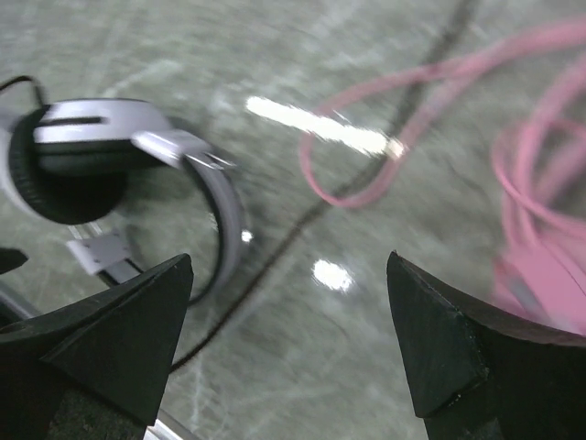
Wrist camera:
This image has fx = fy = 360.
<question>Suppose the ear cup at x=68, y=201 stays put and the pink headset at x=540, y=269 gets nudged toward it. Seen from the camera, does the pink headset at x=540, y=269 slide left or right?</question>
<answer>left</answer>
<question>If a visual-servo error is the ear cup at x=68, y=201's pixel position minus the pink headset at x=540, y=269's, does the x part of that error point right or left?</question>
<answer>left</answer>
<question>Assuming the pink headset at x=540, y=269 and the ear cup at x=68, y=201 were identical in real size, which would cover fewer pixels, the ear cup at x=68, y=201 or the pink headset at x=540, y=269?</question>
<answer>the ear cup</answer>
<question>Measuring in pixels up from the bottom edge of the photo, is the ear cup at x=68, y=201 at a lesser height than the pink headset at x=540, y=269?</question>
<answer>no</answer>
